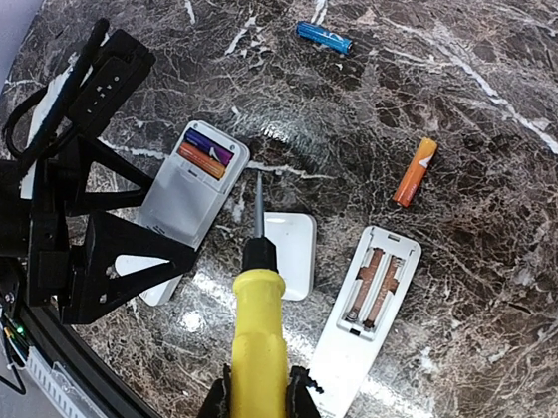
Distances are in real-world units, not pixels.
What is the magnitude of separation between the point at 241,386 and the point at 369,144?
167mm

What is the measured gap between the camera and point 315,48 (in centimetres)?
22.4

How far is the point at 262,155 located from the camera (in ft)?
0.76

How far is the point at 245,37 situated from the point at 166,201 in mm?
141

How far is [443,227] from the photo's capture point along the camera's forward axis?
0.619 feet

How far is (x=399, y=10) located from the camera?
0.671ft

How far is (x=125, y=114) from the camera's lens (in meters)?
0.28

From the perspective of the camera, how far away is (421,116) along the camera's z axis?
0.20m

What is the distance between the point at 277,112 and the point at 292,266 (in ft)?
0.34

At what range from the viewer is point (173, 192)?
0.776 ft

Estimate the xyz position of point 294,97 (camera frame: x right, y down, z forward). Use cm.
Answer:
(1.1, -7.7, 22.7)

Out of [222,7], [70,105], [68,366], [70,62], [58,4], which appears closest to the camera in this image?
[70,105]

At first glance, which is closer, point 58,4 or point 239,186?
point 239,186

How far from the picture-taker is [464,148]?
0.19 metres

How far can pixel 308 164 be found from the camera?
8.67 inches

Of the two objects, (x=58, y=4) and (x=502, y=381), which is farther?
(x=58, y=4)

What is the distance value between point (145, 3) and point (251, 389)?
0.36 metres

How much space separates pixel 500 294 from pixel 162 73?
30.5 centimetres

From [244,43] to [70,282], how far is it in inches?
8.18

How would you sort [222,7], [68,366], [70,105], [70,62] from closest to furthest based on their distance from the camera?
[70,105]
[222,7]
[68,366]
[70,62]

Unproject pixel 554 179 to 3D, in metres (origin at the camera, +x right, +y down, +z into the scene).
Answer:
(0.172, -0.020, 0.165)

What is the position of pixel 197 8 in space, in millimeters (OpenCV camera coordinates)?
(-70, -181, 264)

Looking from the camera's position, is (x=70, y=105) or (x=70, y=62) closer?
(x=70, y=105)
